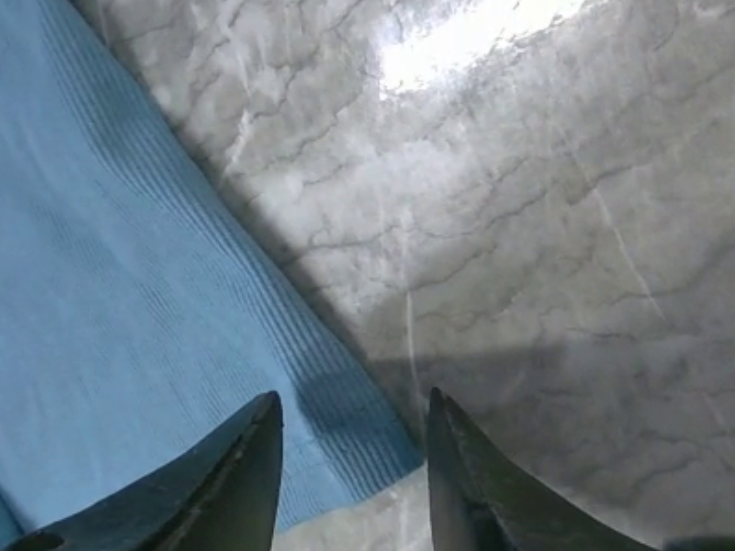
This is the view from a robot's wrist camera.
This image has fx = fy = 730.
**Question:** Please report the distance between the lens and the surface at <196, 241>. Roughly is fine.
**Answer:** 163 mm

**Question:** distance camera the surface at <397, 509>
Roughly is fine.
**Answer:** 164 mm

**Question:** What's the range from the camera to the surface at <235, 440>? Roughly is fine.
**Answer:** 116 mm

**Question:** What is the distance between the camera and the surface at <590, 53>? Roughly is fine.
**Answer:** 115 mm

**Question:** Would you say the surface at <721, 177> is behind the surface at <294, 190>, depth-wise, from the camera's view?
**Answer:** nope

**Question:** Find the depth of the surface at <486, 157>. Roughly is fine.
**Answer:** 129 mm

